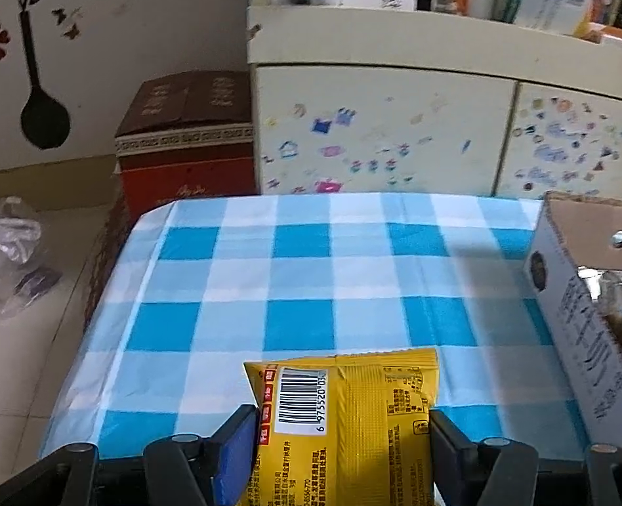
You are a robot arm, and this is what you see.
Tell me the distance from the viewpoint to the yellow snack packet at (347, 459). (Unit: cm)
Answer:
12.4 cm
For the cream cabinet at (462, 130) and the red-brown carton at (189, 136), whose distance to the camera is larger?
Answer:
the red-brown carton
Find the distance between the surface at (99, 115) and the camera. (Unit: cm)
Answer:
93.2 cm
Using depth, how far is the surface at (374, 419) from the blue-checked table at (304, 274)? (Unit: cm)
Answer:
28.7 cm
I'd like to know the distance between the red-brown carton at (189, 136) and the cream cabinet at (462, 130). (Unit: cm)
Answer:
37.2 cm
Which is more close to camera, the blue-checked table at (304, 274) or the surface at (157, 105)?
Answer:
the blue-checked table at (304, 274)
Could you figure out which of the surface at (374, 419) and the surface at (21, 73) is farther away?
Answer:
the surface at (21, 73)
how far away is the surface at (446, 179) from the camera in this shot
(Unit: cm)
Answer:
51.8 cm
